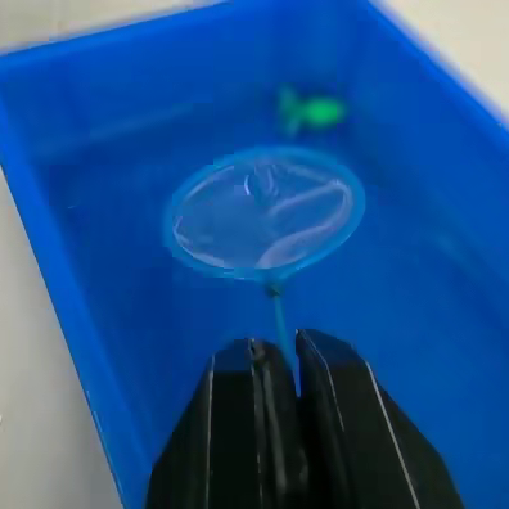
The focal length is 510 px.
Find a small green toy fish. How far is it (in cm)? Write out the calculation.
Location: (301, 112)
Opposite edges: (280, 113), (341, 101)
Span in the image = √((341 − 280)² + (113 − 101)²) = 62 px
Real span ≈ 3.5 cm
Depth = focal length × real span / span in the image = 510 × 3.5 / 62 = 28.8 cm
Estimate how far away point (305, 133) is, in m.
0.286
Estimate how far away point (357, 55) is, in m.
0.266
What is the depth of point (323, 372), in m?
0.072
